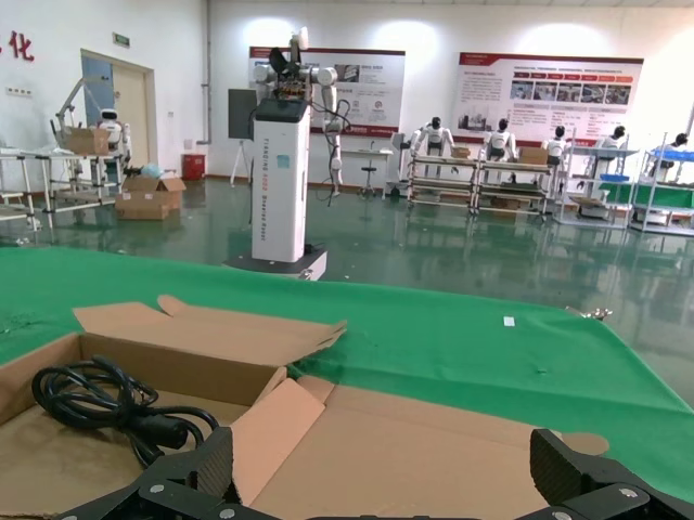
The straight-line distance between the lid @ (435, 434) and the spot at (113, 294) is 0.60 metres.
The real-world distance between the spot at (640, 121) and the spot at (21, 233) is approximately 7.56 metres.
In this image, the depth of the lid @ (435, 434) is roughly 0.41 metres.
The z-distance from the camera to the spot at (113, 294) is 0.73 metres.
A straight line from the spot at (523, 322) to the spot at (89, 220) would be 4.95 metres long.
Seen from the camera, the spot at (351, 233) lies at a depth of 4.62 metres.
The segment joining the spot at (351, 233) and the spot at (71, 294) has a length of 3.95 metres.
